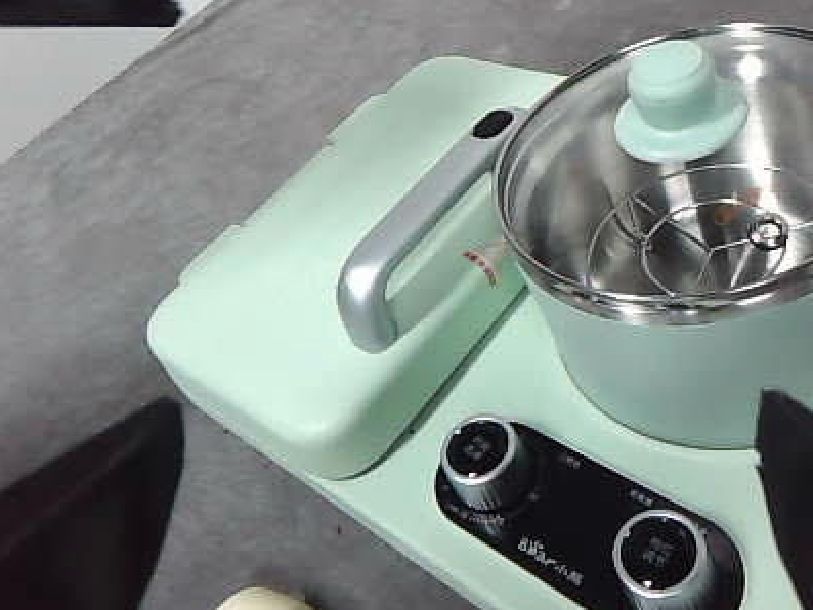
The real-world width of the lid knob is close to 0.043 m.
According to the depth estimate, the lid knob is 0.328 m from the camera.
